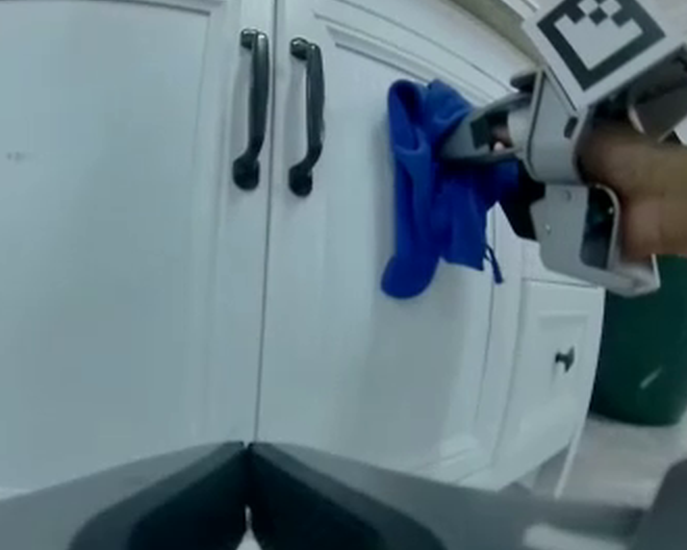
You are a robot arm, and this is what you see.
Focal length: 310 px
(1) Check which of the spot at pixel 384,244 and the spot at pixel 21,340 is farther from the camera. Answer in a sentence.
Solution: It's the spot at pixel 384,244.
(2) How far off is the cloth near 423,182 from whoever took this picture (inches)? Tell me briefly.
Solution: Approximately 9.3 inches.
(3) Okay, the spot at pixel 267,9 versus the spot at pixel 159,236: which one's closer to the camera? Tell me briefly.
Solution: The spot at pixel 159,236, I think.
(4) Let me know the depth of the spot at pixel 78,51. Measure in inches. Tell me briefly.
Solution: 4.9 inches.
